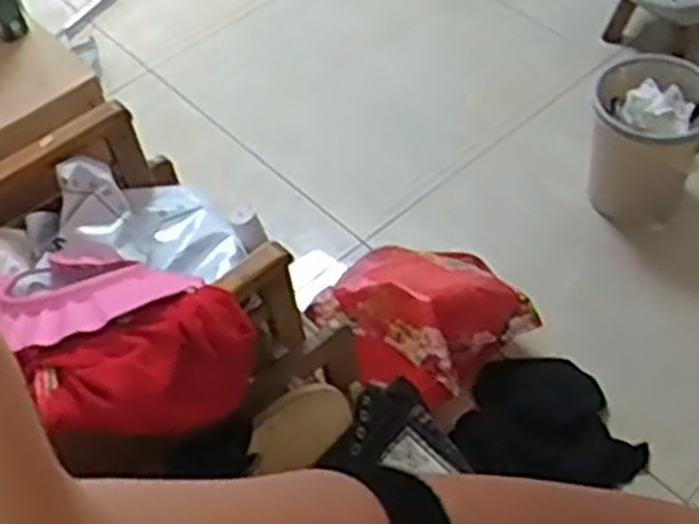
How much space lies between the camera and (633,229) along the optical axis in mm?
1923

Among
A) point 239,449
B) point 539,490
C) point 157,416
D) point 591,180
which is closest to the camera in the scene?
point 539,490

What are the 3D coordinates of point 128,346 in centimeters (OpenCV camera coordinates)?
(-22.0, 8.4, 90.8)

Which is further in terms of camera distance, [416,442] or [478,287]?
[478,287]

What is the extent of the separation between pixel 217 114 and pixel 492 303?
1.198 m

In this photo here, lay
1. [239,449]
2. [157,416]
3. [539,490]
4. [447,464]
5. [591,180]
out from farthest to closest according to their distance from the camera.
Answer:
[591,180] → [447,464] → [239,449] → [157,416] → [539,490]

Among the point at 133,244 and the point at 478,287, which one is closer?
the point at 133,244

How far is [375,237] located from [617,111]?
59.1cm

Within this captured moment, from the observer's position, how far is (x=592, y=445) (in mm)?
1574

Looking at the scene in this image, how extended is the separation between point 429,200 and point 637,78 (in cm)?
48.8

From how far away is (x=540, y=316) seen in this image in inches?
66.46

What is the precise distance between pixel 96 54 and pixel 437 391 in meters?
1.445

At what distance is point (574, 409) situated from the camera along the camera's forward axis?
5.252 ft

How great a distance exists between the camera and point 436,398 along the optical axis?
1.610 metres

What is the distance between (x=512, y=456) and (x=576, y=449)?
111mm

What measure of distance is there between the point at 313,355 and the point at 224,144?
3.678 ft

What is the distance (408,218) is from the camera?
197.1cm

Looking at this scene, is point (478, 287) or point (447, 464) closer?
point (447, 464)

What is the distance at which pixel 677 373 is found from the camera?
1.737m

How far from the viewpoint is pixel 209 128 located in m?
2.181

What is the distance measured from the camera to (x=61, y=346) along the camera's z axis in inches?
35.99

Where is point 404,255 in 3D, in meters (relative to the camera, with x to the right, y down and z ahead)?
(0.111, -0.012, 1.823)

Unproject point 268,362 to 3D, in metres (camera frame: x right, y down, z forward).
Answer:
(-0.102, 0.127, 1.142)
